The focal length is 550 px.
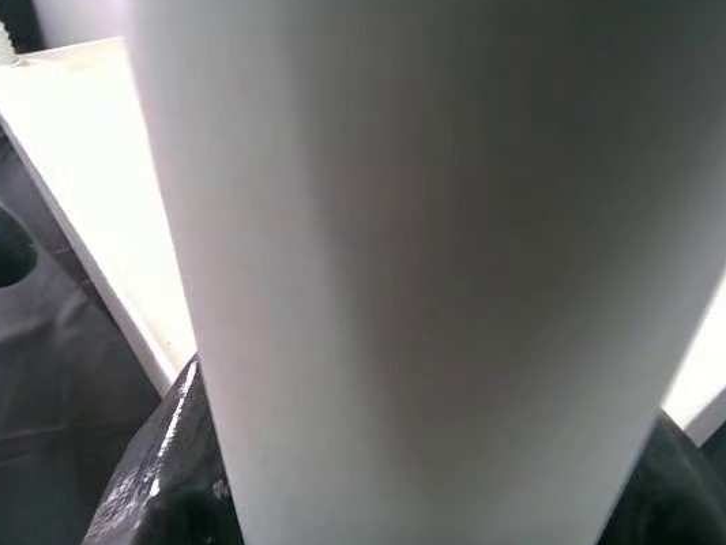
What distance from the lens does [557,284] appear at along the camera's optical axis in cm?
5.0

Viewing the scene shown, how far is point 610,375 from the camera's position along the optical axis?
0.057 m

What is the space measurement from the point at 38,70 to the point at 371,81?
1.593 ft

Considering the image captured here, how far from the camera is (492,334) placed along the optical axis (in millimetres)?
51

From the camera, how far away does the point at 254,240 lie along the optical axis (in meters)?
0.051

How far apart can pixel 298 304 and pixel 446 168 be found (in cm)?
1.9

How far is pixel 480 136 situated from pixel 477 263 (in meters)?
0.011

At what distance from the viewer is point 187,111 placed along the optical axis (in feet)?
0.162

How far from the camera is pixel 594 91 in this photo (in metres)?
0.043

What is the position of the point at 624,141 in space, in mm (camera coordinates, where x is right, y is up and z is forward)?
(21, 10, 45)

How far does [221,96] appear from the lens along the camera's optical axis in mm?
47

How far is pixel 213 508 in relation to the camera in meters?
0.058

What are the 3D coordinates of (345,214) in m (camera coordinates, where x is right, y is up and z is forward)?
(-0.002, 0.005, 0.047)

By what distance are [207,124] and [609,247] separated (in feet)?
0.122

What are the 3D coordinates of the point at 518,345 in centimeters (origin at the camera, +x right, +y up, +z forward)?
(1.4, -0.7, 5.2)

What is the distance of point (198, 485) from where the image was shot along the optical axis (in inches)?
2.28
